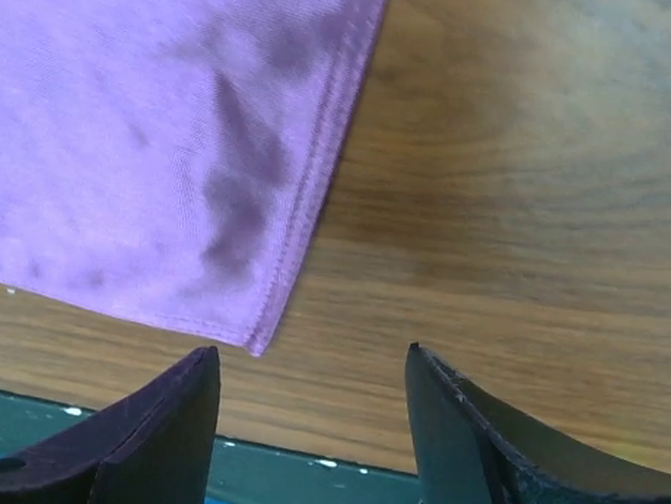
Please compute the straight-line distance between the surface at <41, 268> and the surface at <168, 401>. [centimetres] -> The distance is about 11.1 cm.
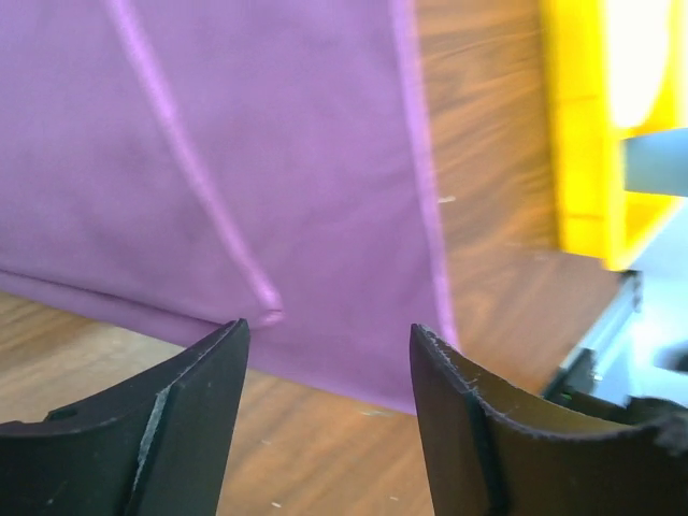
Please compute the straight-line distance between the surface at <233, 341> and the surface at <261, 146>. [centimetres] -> The distance is about 13.8 cm.
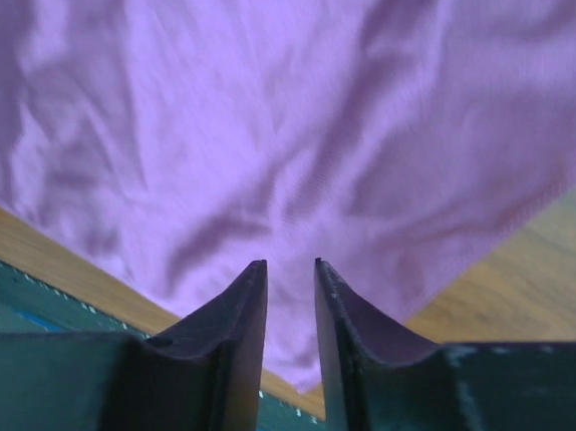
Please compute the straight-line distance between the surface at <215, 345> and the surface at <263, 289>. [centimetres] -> The distance is about 6.4 cm.
